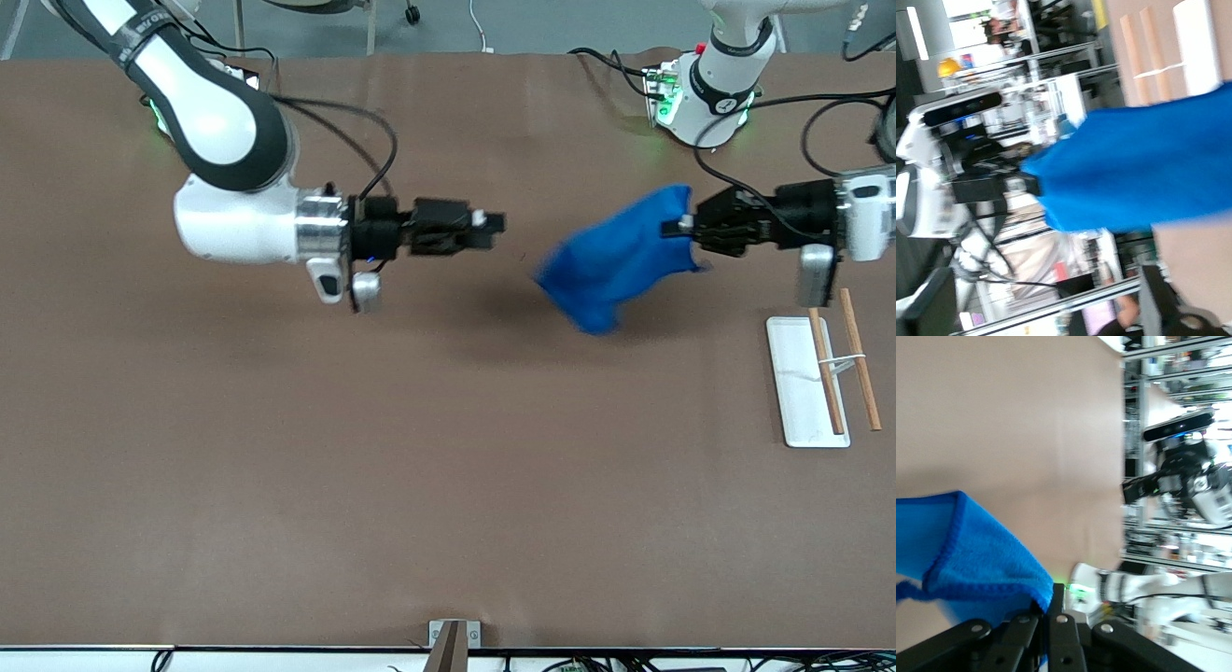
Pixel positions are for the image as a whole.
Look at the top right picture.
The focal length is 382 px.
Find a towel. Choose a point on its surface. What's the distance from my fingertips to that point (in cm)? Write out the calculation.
Where the fingertips would meet: at (1047, 278), depth ≈ 16.4 cm
Towel: at (1177, 162), depth ≈ 27.6 cm
Ahead = object depth - fingertip depth = 27.6 - 16.4 = 11.2 cm
Right of the fingertips ≈ 8.7 cm
Down from the fingertips ≈ -4.3 cm
Straight-line distance = sqrt(ahead^2 + right^2 + down^2) = sqrt(11.2^2 + 8.7^2 + (-4.3)^2) = 14.8 cm
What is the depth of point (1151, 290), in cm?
13.1
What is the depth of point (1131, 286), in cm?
151.3
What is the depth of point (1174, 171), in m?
0.274
